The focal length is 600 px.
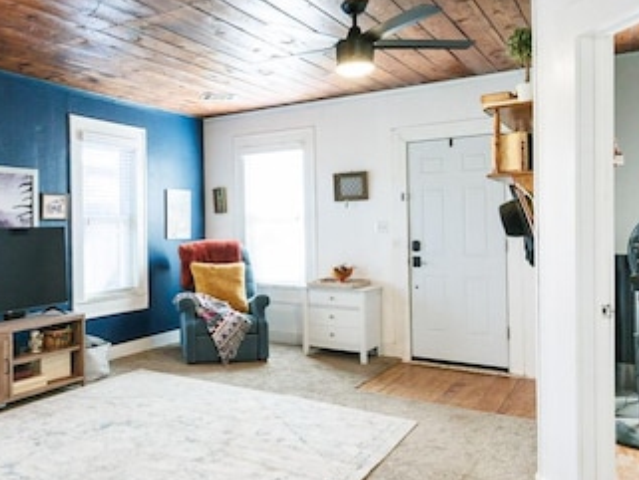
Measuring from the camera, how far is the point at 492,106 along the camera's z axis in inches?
130

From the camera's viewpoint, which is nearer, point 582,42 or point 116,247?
point 582,42

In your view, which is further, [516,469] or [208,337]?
[208,337]

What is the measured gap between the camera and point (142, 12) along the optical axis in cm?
319

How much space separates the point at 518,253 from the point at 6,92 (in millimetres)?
4344

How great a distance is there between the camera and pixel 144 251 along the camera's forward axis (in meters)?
5.76

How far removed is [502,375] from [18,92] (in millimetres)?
4573

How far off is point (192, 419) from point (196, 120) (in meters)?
3.78

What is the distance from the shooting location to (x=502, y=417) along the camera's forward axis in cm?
423

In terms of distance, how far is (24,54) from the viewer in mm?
3846

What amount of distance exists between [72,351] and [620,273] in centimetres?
386

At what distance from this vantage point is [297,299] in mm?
6273

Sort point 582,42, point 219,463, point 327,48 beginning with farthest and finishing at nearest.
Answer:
1. point 327,48
2. point 219,463
3. point 582,42

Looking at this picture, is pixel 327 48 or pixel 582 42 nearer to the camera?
pixel 582 42

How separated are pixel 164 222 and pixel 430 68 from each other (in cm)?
294

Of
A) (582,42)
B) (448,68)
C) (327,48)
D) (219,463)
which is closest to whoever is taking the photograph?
(582,42)

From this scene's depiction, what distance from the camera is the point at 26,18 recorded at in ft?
10.3

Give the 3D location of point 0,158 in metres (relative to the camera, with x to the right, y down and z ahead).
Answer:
(-2.47, -0.64, 4.27)

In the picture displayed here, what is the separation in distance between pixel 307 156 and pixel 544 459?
388cm

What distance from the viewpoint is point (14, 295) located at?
13.4 ft

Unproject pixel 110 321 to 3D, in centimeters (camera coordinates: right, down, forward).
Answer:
(-197, 77, 540)

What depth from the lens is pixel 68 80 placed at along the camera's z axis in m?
4.62

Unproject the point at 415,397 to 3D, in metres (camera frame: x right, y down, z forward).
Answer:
(0.65, 1.14, 4.62)
